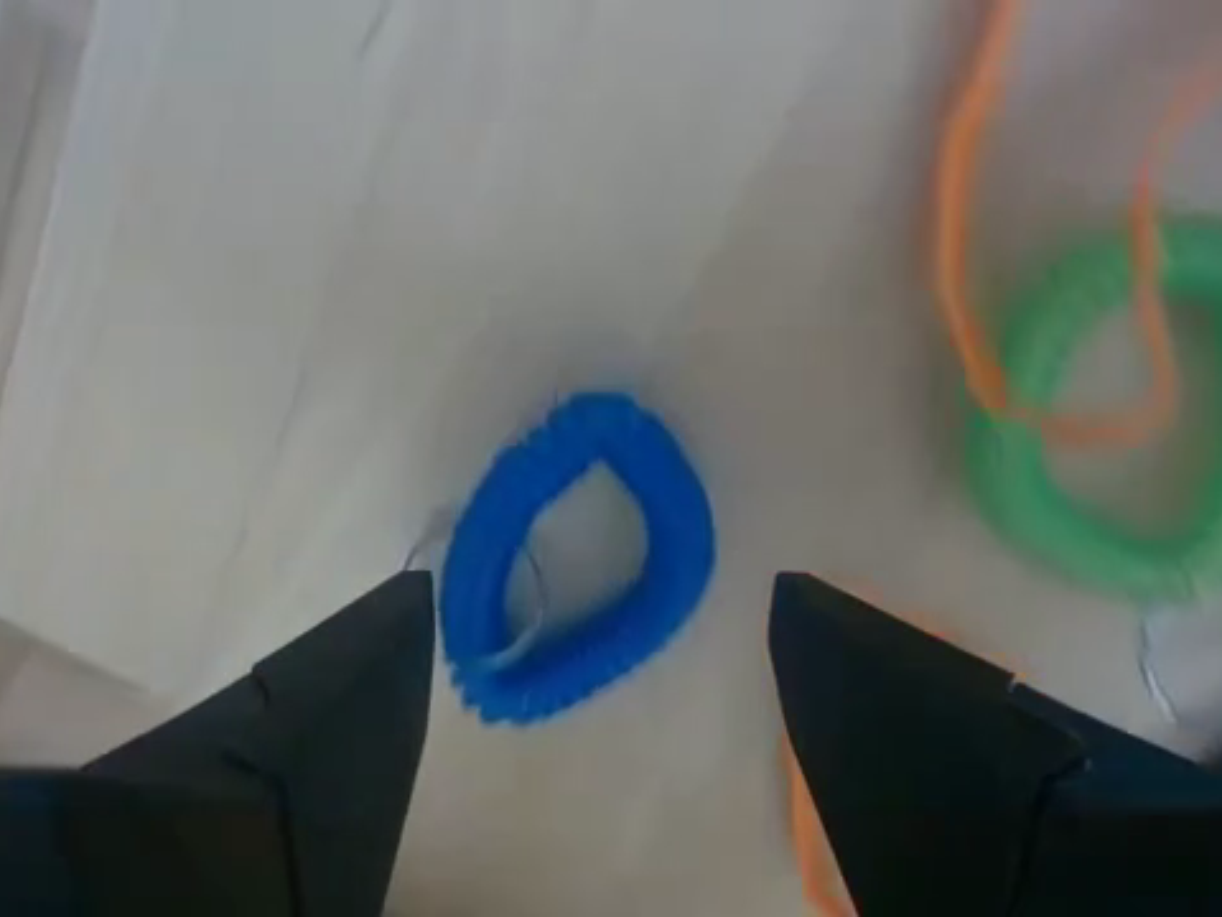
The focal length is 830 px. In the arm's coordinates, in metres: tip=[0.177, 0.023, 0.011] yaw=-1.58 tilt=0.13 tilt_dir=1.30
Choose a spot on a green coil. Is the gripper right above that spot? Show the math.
Green coil: at (1129, 419)
Spot straight below the gripper: (607, 536)
Gap right in the picture ≈ 0.073 m
Gap up in the picture ≈ 0.023 m
Picture right, in the arm's axes = (cos(yaw), sin(yaw)) = (cos(-1.58), sin(-1.58)) = (-0.009, -1.000)
Picture up, in the arm's axes = (-sin(yaw), cos(yaw)) = (1.000, -0.009)
Move = gap right × picture right + gap up × picture up = 0.073 × (-0.009, -1.000) + 0.023 × (1.000, -0.009) = (0.022, -0.073) m
Goal = tip + move = (0.177, 0.023) + (0.022, -0.073) = (0.199, -0.050) m
Distance to move = √(0.022² + (-0.073)²) = 0.076 m
Lined up (within 0.02 m)? 0.076 ≥ 0.02, so no
